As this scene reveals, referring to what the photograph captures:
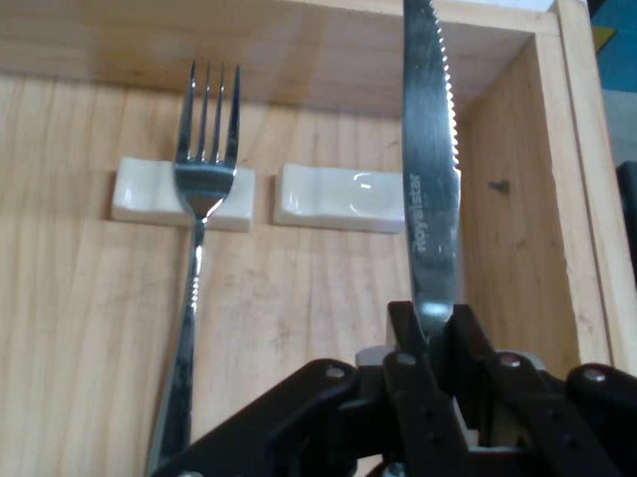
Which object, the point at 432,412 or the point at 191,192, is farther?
the point at 191,192

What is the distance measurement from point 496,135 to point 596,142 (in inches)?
2.42

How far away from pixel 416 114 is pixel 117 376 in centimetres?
22.3

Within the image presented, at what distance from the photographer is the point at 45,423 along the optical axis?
31.8cm

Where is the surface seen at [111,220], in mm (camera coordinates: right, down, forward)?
(-113, -10, 361)

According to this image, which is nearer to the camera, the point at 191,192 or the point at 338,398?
the point at 338,398

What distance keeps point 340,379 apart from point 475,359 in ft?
0.105

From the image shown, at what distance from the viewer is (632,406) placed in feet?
0.418

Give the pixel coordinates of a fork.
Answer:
(200, 224)

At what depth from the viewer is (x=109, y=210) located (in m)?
0.363

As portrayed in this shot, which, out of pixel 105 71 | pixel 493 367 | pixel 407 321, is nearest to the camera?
pixel 493 367

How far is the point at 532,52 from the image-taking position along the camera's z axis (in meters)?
0.355

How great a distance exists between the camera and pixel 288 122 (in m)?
0.405

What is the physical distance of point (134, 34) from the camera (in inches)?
14.11

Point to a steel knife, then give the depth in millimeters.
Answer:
(428, 158), 178 millimeters

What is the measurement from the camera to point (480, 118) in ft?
1.323

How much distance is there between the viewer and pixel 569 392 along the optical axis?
0.135 m

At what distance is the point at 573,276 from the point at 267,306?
155mm

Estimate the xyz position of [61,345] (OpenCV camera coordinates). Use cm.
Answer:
(-12.9, 5.4, 33.2)
